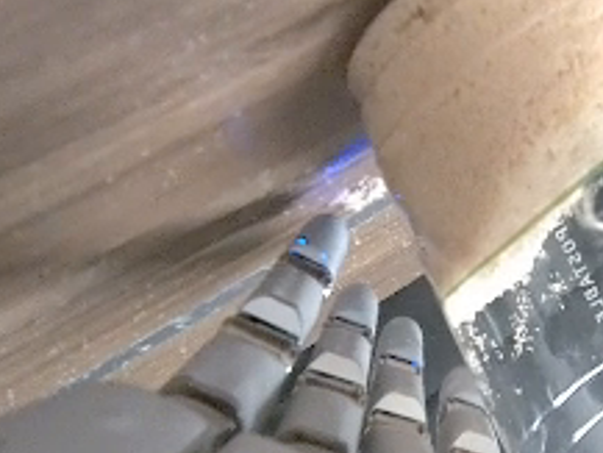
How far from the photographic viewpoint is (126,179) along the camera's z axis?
0.145m

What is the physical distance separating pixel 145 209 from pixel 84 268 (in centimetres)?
2.4

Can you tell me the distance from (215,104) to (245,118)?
1.2cm

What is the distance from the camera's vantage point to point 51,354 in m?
0.211

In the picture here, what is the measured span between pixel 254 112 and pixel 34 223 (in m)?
0.047

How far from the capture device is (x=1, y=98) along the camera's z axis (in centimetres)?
11.0

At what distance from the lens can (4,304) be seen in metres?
0.166

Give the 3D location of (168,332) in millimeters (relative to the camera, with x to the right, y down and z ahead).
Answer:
(-47, 38, 254)

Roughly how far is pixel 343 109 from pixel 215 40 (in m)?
0.053

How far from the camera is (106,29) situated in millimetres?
107

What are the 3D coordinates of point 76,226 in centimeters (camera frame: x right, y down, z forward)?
(-4.4, 0.1, 15.1)

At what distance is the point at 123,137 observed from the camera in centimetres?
13.2

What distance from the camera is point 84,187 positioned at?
0.140 meters

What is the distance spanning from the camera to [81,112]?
0.121m

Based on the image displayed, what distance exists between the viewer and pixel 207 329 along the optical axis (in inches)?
11.05

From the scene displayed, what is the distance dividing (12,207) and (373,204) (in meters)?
0.143

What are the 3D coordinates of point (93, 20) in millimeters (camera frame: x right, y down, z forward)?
(-27, -25, 105)
